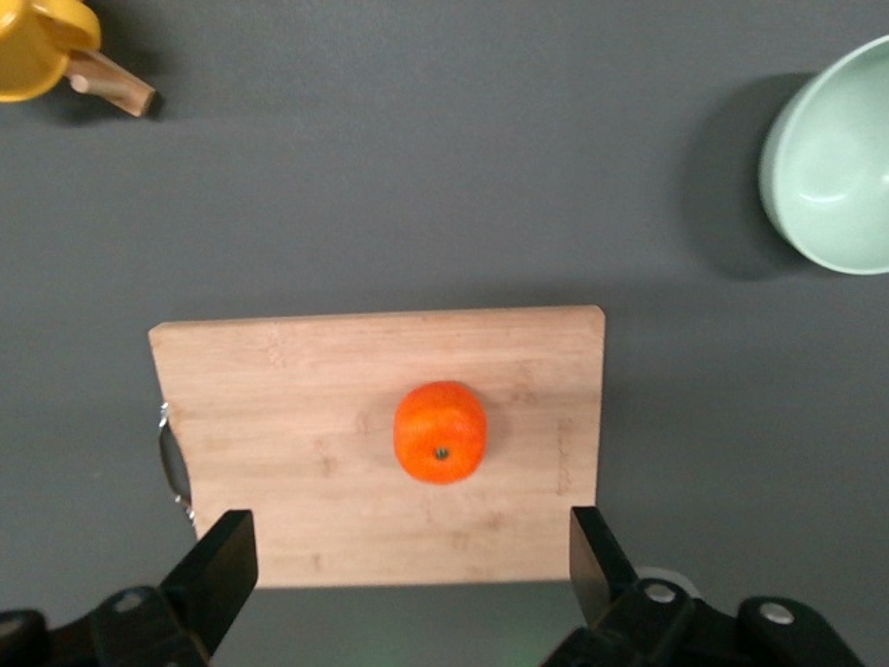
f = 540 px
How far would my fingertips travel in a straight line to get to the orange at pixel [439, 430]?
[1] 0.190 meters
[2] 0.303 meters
1
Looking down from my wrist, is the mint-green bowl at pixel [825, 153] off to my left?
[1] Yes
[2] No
2
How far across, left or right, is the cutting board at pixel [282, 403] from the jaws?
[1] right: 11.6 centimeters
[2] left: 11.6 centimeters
2
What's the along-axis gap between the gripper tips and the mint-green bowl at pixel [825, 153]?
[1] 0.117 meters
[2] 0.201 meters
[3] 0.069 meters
2
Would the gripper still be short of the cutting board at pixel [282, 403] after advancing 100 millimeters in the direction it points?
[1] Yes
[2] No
1
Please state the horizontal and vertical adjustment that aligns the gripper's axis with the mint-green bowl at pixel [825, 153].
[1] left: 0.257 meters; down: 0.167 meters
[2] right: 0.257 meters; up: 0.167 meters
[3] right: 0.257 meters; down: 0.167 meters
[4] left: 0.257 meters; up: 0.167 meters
2
